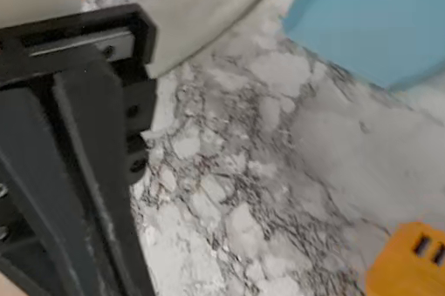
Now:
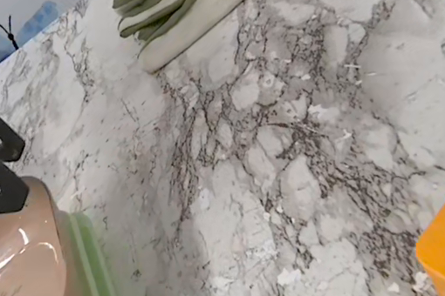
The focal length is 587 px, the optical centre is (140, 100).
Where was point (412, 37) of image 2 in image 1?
[335, 114]
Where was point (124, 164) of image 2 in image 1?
hidden
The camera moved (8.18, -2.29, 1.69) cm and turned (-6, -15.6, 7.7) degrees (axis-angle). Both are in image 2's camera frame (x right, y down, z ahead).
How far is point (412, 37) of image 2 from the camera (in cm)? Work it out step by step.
In image 1: (335, 114)
Lens distortion: small
Without the rotation = (335, 114) rotated by (6, 15.6, -7.7) degrees = (533, 8)
Disparity in x = 533 - 412 = 121 px
Pixels from centre = 533 - 140 = 393 px
Depth = (focal length * move right - pixels from centre * move ahead) / disparity = (587 * 8.18 - 393 * 1.69) / 121 = (4801.66 - 664.17) / 121 = 4137.49 / 121 = 34.2 cm
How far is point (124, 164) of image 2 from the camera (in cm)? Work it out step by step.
In image 1: hidden, so can't triangulate
Depth: about 43.9 cm
